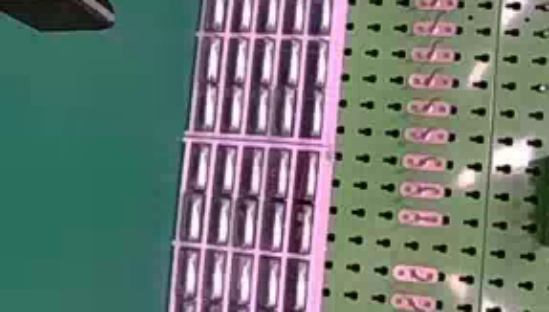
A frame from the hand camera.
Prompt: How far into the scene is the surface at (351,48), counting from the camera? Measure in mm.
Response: Close to 783 mm.

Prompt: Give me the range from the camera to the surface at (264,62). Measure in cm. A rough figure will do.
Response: Approximately 65 cm.

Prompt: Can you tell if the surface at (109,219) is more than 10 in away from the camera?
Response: yes

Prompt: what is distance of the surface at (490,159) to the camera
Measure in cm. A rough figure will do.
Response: The depth is 70 cm.

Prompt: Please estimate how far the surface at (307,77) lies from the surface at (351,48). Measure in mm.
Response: Around 193 mm, point to point.

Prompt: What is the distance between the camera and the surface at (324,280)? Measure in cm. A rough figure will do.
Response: Estimated at 73 cm.

